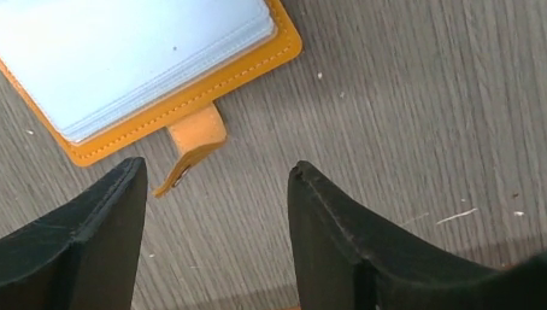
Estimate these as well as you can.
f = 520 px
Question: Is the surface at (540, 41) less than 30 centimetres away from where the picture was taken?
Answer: Yes.

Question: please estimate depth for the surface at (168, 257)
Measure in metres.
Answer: Roughly 0.237 metres from the viewpoint.

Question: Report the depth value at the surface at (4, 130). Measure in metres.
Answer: About 0.206 metres.

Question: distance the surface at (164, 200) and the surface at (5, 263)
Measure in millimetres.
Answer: I get 149 millimetres.

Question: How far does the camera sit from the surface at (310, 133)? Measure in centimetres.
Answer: I'd estimate 20.8 centimetres.

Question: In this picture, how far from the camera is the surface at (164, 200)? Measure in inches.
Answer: I'd say 8.8 inches.

